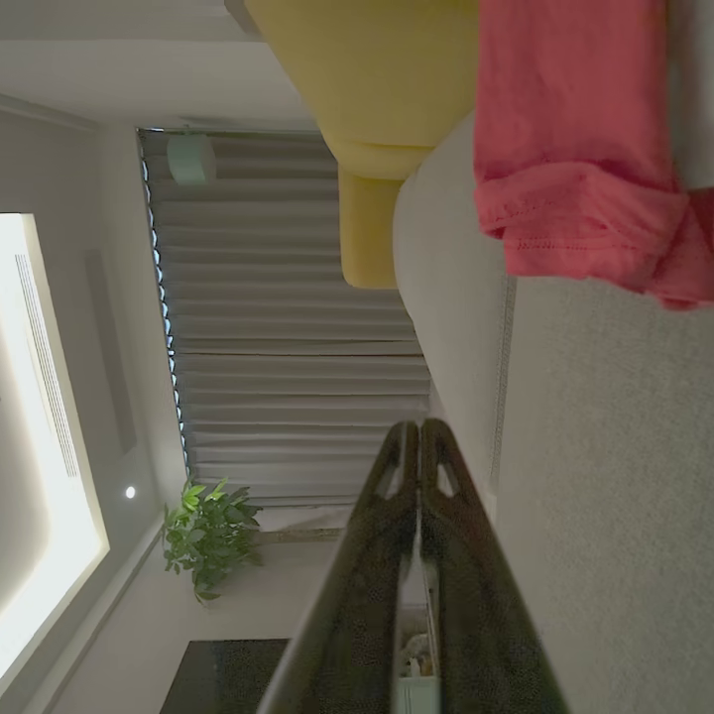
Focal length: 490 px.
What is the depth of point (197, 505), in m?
3.395
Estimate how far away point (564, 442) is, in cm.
26.6
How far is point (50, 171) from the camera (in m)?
2.706
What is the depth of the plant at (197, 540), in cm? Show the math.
Real size ≈ 59.2 cm
Endpoints: (163, 541), (252, 540)
Size in the image = √((252 − 163)² + (541 − 540)²) = 89 px
Distance = focal length × real size / size in the image = 490 × 59.2 / 89 = 325.9 cm
